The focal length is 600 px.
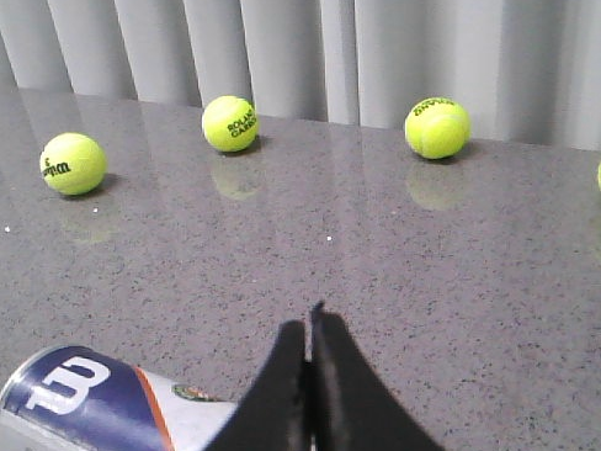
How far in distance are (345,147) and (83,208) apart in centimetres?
30.8

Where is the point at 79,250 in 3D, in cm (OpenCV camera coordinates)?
(-20.8, 2.3, 57.5)

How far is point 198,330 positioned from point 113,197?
0.886ft

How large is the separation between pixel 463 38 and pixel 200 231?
367 millimetres

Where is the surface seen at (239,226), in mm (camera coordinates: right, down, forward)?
(-59, 1, 586)

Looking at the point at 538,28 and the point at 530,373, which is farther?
the point at 538,28

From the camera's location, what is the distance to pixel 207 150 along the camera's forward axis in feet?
2.487

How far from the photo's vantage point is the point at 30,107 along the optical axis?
3.218ft

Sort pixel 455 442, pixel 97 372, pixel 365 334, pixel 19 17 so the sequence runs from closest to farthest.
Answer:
pixel 97 372 → pixel 455 442 → pixel 365 334 → pixel 19 17

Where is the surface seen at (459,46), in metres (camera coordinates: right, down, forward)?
(0.182, -0.205, 0.687)

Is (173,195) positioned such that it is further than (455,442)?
Yes

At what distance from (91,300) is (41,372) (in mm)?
204

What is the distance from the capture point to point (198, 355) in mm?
433

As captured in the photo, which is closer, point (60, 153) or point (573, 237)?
point (573, 237)

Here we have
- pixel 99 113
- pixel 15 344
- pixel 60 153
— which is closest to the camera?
pixel 15 344

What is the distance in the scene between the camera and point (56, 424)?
28.8 centimetres

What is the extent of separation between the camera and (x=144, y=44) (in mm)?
924

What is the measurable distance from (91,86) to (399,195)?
662 millimetres

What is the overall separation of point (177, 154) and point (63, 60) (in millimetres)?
458

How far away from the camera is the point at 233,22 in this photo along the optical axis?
0.817 meters

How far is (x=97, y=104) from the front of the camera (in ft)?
3.173

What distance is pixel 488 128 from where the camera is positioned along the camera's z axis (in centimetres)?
70.7

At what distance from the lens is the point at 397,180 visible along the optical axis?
0.640m
